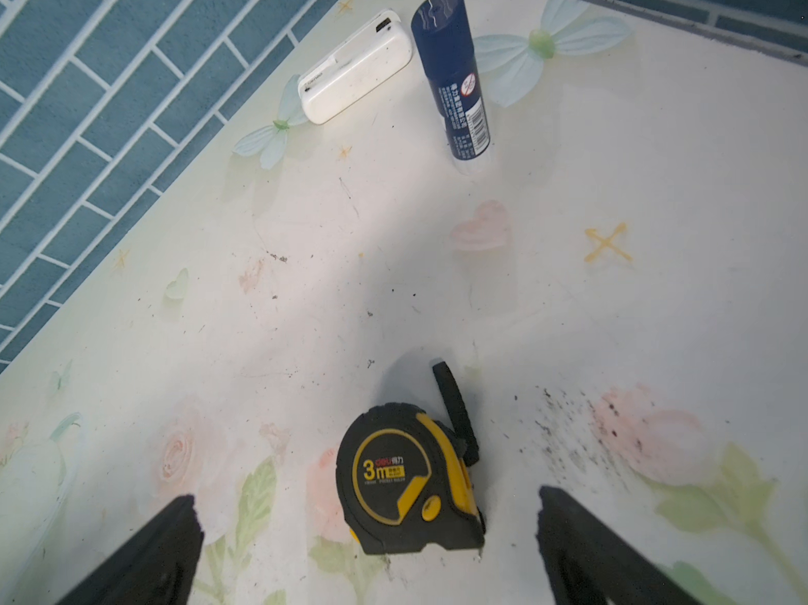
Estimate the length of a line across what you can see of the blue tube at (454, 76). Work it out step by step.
Actual size ≈ 2.5 cm
Edge pixels: (429, 82), (477, 71)
Size in the image = √((477 − 429)² + (82 − 71)²) = 49 px
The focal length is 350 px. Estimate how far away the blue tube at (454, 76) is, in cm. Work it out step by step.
Depth = focal length × actual size / size in the image = 350 × 2.5 / 49 = 17.9 cm
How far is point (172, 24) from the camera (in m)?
0.366
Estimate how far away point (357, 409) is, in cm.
22.1
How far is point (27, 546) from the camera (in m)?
0.333
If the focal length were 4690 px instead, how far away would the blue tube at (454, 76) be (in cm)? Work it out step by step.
Depth = focal length × actual size / size in the image = 4690 × 2.5 / 49 = 239.3 cm
